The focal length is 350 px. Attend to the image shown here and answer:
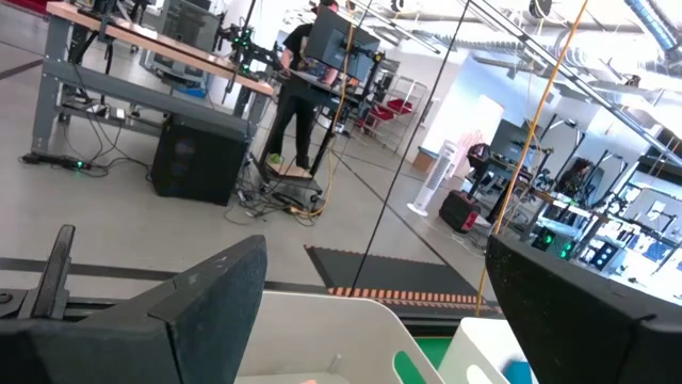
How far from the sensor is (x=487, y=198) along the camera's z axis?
4509 mm

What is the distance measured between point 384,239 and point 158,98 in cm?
191.3

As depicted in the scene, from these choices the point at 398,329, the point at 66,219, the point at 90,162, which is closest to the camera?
the point at 398,329

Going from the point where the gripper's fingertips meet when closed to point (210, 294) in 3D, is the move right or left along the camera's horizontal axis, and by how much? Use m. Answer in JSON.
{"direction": "left", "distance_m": 0.038}

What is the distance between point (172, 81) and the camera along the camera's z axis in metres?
3.17

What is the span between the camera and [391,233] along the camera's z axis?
3055mm

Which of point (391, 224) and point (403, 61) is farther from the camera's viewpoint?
point (403, 61)

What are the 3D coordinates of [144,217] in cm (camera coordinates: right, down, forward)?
(-106.8, 11.5, 183.9)

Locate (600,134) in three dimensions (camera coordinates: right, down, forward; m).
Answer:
(3.353, -0.792, 4.465)

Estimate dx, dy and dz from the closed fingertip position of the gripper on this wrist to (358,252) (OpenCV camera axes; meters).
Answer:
(0.096, 0.386, 2.370)

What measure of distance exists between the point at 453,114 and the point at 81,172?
14.547 feet

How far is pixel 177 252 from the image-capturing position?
1699 mm

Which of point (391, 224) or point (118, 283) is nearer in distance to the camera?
point (118, 283)

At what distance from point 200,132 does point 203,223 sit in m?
0.55

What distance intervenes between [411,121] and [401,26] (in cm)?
131.1

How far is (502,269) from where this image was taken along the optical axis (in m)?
0.10

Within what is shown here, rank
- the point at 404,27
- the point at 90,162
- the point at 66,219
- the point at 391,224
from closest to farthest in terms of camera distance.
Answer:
the point at 66,219 → the point at 90,162 → the point at 391,224 → the point at 404,27

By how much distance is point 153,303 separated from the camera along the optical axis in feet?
0.21

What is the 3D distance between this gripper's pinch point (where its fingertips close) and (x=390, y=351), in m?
0.21

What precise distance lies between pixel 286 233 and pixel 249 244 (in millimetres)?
2251

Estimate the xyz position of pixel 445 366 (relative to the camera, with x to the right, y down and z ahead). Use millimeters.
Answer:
(99, 166, 334)

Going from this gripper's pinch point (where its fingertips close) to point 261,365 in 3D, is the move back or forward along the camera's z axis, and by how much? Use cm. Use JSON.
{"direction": "forward", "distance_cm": 16.1}

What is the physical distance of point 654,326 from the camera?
56 millimetres

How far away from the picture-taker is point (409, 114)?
16.180 feet

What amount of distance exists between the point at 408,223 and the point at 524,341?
3476mm

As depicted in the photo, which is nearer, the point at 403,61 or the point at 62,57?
the point at 62,57

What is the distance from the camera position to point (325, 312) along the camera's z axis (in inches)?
10.71
